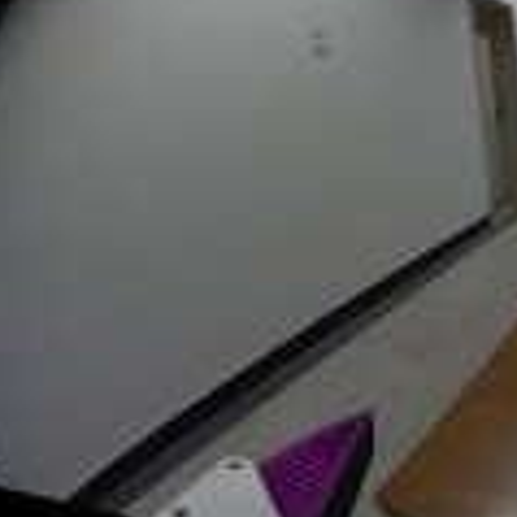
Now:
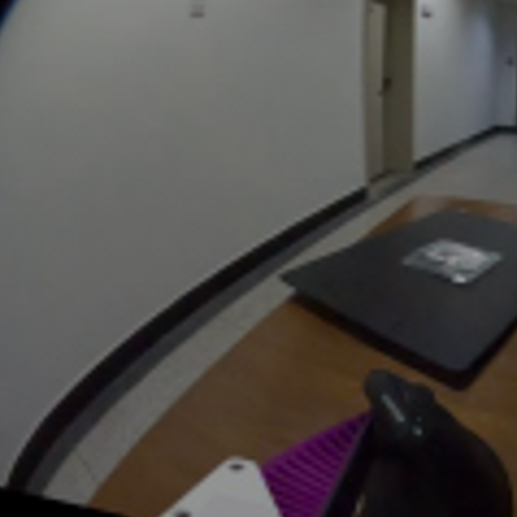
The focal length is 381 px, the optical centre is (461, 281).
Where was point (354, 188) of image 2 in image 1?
[481, 215]
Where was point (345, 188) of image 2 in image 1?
[473, 215]
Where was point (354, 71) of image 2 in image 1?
[471, 105]
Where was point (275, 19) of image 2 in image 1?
[395, 58]
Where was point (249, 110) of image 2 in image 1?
[383, 145]
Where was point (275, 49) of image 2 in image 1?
[400, 87]
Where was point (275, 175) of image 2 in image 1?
[410, 205]
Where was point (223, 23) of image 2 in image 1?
[348, 63]
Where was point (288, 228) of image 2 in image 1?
[422, 254]
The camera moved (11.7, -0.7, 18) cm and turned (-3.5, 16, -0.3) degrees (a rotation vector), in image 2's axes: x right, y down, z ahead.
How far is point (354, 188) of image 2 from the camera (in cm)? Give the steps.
In image 1: (481, 215)
Lens distortion: too large to triangulate
Depth ≈ 274.9 cm
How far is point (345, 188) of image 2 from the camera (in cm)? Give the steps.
In image 1: (473, 215)
Lens distortion: too large to triangulate
Depth ≈ 263.8 cm
